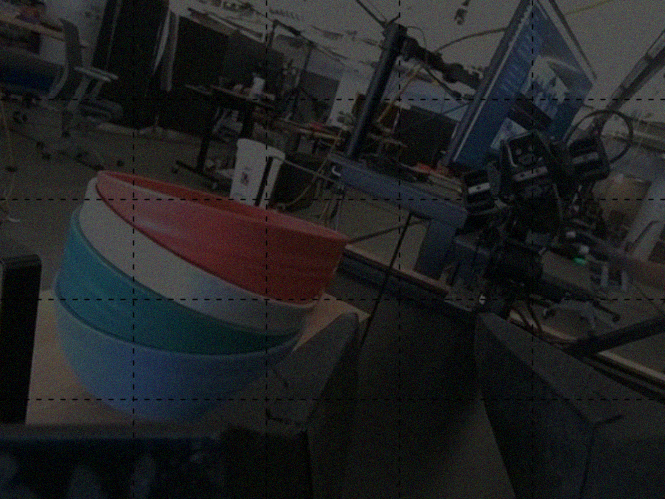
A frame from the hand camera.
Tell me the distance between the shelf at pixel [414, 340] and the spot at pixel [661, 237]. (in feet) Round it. 14 feet.
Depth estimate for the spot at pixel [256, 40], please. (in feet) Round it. 14 feet.
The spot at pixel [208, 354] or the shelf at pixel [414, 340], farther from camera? The shelf at pixel [414, 340].
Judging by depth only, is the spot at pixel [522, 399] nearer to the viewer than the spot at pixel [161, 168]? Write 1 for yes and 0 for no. 1
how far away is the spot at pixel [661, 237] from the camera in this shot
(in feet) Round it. 12 feet.
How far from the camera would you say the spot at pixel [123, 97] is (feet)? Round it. 14 feet.
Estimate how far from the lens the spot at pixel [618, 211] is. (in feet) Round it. 13 feet.
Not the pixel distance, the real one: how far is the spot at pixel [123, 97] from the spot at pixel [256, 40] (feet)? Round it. 4 feet.
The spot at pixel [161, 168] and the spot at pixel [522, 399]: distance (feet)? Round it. 14 feet.
